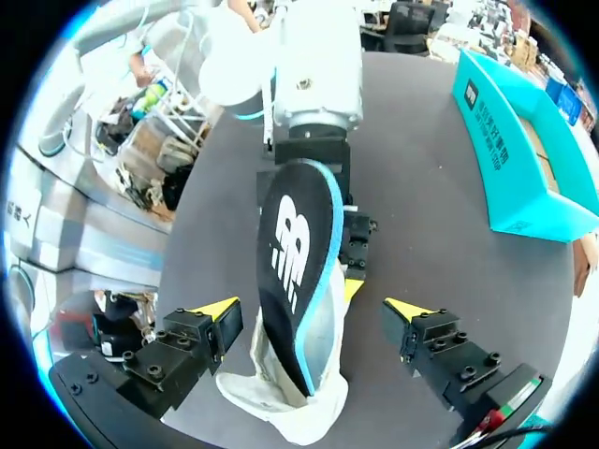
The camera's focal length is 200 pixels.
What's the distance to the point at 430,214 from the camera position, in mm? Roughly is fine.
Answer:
The depth of the point at 430,214 is 254 mm.
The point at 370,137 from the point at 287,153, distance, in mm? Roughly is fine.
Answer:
Taking depth into account, the point at 370,137 and the point at 287,153 are 214 mm apart.
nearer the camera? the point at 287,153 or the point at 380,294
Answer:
Of the point at 287,153 and the point at 380,294, the camera is closer to the point at 287,153.
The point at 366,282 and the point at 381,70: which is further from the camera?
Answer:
Of the point at 366,282 and the point at 381,70, the more distant from the viewpoint is the point at 381,70.
